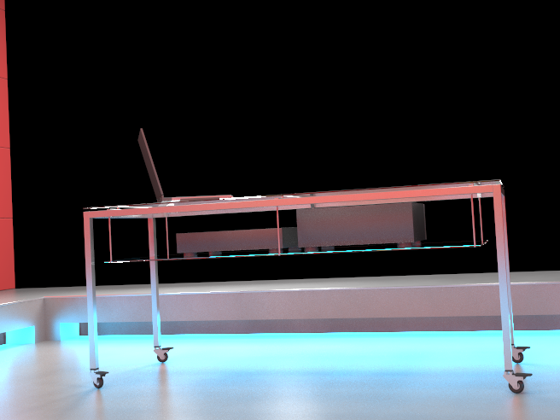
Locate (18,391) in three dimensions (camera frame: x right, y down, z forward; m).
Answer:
(-1.00, 0.70, 2.93)

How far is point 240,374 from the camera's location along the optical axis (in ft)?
9.94

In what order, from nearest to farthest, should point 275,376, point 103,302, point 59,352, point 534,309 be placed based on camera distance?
point 275,376 → point 534,309 → point 59,352 → point 103,302

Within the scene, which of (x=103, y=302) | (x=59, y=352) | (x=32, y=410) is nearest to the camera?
(x=32, y=410)

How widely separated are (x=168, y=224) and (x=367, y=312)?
1.75m

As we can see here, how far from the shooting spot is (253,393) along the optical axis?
8.69ft

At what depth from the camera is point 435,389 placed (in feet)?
8.39

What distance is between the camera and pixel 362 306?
3.83 meters

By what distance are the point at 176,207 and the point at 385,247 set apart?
0.78m

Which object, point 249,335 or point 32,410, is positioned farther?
point 249,335

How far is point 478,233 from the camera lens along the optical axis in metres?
4.43

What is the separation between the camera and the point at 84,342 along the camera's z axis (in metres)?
4.22

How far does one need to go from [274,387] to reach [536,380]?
913mm

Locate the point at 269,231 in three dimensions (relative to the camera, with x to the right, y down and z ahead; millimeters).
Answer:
(-40, 82, 2854)

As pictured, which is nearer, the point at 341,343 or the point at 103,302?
the point at 341,343

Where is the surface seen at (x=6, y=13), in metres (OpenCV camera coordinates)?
(-1.97, -1.42, 5.45)

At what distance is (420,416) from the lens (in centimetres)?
222

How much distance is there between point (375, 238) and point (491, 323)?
1396mm

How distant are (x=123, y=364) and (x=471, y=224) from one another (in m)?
2.19

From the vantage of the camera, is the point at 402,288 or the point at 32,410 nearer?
the point at 32,410

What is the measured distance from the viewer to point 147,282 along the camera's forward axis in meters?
5.09

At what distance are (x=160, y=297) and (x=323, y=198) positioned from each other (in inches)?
71.4

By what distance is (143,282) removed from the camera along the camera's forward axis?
5095 millimetres
